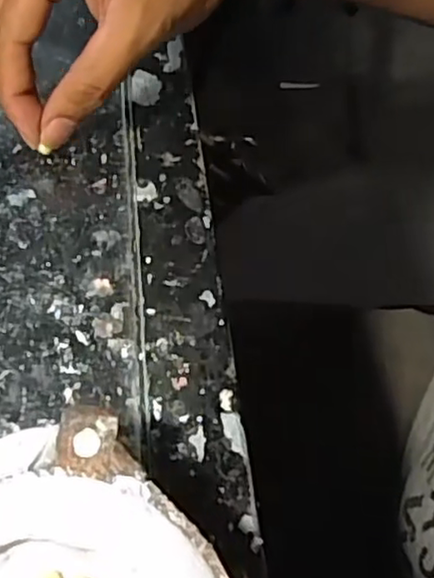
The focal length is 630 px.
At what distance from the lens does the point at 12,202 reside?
26.7 centimetres

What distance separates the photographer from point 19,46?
0.233 m

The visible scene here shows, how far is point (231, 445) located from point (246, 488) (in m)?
0.013

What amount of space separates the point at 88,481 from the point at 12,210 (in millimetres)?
130

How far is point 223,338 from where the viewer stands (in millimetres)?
239

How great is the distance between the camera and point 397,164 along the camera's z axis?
136.6cm

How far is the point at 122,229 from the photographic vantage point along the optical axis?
263 millimetres

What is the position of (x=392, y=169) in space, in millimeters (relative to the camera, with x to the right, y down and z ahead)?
(366, -262, 1369)

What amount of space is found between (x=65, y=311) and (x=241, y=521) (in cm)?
9.2

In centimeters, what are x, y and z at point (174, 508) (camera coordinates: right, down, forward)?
(-1.2, 5.5, 17.9)

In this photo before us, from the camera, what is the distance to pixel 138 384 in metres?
0.231

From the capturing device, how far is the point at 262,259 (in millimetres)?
1235

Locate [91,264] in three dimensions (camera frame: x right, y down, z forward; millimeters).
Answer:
(-51, -11, 252)

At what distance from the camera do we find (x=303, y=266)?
4.033ft

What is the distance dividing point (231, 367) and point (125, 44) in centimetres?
13.0

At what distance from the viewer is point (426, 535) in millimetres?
325
